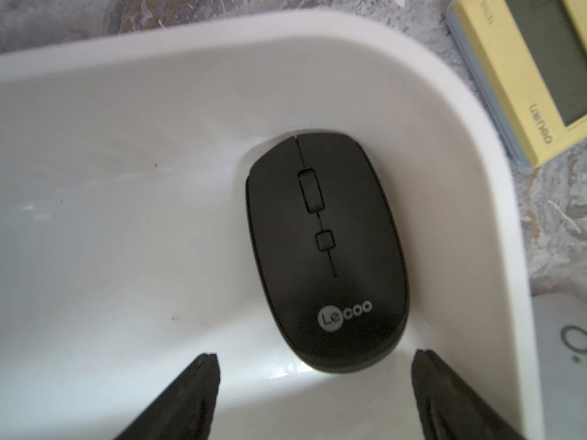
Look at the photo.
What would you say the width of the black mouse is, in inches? 2.1 inches.
